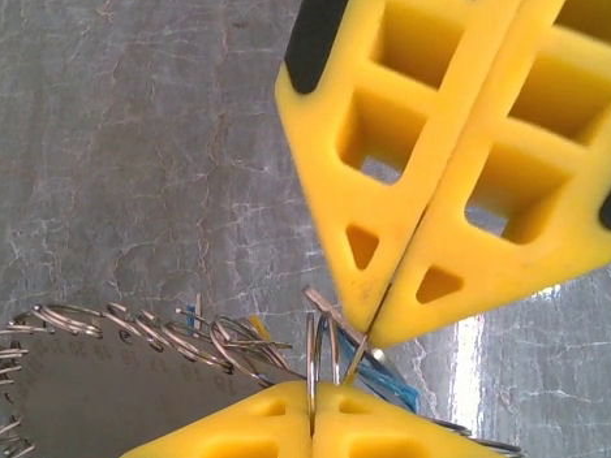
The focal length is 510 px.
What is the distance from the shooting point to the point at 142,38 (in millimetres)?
276

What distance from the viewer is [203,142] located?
251mm

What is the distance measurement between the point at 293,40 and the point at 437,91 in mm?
20

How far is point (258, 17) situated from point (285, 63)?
250 mm

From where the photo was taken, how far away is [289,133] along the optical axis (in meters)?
0.070

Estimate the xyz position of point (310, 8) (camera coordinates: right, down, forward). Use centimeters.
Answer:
(0.1, -2.9, 6.6)

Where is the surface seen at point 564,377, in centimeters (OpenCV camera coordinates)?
(11.3, 6.5, 22.3)

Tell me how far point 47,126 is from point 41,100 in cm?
1.7

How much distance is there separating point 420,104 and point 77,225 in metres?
0.196

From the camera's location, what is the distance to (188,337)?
4.45 inches

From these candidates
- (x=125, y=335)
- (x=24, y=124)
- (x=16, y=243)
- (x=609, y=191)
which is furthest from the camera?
(x=24, y=124)

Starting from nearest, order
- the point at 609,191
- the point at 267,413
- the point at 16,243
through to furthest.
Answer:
the point at 609,191 → the point at 267,413 → the point at 16,243

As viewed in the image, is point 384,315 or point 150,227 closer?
point 384,315

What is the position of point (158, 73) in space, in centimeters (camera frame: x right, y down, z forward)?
(-7.7, -8.2, 26.7)

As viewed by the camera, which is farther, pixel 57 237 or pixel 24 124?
pixel 24 124

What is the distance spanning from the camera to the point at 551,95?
0.212ft

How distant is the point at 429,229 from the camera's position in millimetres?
68

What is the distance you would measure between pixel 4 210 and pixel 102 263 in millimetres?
51

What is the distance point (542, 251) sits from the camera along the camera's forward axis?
6.4 centimetres

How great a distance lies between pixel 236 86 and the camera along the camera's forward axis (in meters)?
0.270

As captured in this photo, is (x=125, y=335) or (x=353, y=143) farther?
(x=125, y=335)

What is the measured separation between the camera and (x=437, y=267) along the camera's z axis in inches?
2.74

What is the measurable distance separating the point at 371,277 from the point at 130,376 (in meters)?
0.078
